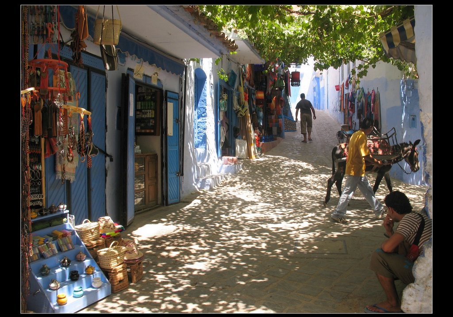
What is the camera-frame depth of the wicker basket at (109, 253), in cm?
402.7
